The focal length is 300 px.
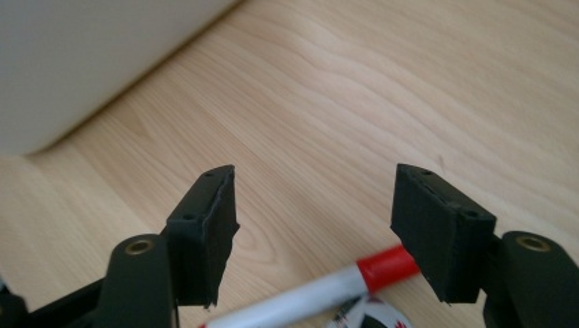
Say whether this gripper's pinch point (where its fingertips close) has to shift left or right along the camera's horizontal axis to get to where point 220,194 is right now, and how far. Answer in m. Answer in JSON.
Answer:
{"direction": "left", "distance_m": 0.028}

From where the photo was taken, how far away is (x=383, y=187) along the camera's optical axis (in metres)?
0.167

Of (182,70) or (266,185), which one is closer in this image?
(266,185)

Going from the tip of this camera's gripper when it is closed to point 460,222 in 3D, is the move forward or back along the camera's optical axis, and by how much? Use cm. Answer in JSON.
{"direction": "back", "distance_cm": 4.3}

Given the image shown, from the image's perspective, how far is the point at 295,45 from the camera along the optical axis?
20.1 centimetres

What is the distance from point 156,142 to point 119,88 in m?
0.047

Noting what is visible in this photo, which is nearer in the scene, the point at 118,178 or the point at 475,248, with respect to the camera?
the point at 475,248

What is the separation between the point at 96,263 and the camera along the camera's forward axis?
175 mm

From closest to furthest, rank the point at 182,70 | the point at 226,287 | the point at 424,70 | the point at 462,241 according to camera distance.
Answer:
1. the point at 462,241
2. the point at 226,287
3. the point at 424,70
4. the point at 182,70

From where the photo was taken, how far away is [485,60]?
0.181m

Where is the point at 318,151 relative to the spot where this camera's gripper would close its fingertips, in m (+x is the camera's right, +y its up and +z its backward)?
(0.009, 0.017, -0.065)

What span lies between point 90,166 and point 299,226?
0.144m

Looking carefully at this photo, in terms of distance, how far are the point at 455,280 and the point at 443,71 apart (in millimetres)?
150

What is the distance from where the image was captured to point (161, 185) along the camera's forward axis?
0.184m

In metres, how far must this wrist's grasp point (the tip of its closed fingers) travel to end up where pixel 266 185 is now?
0.067

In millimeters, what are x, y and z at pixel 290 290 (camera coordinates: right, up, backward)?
(1, -65, -154)

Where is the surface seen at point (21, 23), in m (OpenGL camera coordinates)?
(-0.124, 0.065, -0.137)

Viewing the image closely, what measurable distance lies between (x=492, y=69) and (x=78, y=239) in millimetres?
274

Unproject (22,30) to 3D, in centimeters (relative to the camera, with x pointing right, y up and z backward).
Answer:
(-12.5, 6.3, -13.9)

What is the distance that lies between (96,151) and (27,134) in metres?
0.037

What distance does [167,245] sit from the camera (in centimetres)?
6.7

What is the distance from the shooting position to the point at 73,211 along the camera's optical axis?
0.187m

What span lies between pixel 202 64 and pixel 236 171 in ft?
0.273

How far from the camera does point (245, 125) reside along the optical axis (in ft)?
0.619

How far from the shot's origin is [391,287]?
0.152 m

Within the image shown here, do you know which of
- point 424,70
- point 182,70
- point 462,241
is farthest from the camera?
point 182,70

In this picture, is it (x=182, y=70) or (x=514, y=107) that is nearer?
(x=514, y=107)
